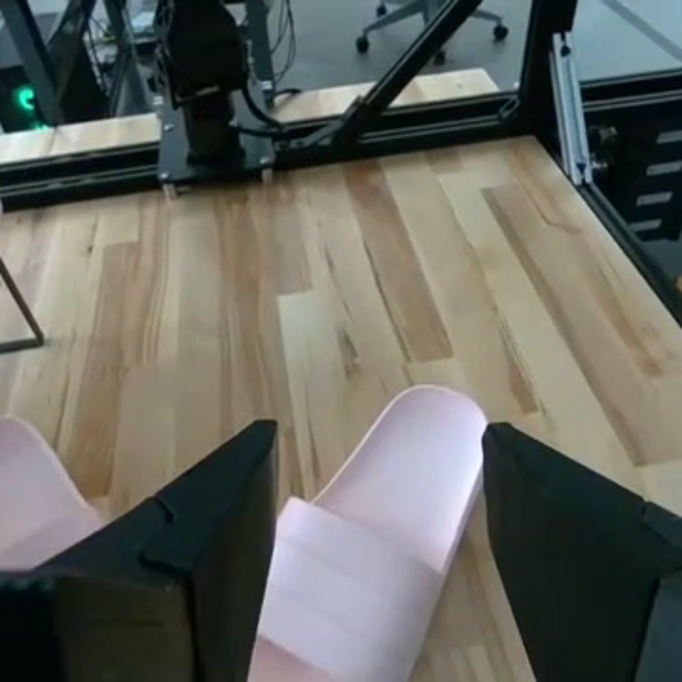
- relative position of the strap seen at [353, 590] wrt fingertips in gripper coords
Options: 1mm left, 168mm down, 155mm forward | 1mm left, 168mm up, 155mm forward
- 1mm left, 168mm down, 155mm forward
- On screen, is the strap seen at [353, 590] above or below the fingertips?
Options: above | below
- below
